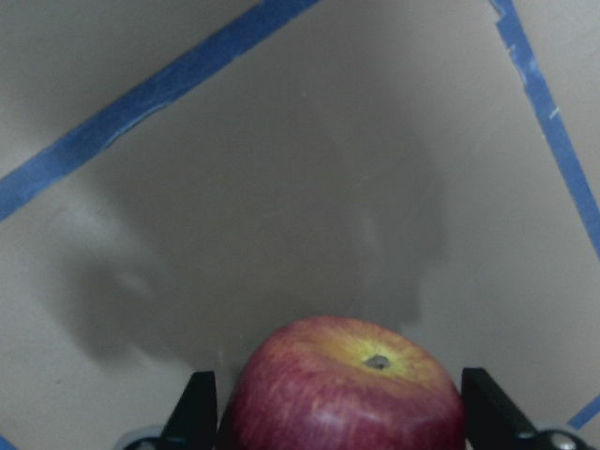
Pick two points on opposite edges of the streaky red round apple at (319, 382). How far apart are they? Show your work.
Physical size ≈ 6.8 cm
Opposite edges: (237, 382), (452, 382)
Size in pixels = 452 − 237 = 215 px
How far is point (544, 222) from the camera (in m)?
0.191
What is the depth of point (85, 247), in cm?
14.4
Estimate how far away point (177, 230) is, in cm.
15.1
